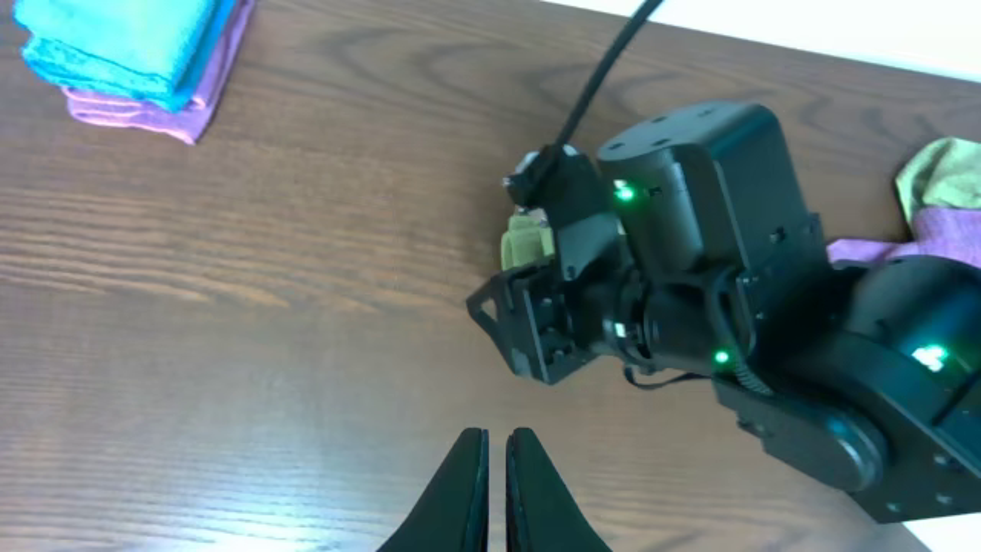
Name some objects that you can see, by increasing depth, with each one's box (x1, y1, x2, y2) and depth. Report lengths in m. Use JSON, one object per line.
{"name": "blue folded towel", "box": [14, 0, 236, 112], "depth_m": 0.374}
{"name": "purple cloth", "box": [63, 0, 256, 146], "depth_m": 0.416}
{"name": "green cloth", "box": [895, 138, 981, 222], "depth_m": 0.538}

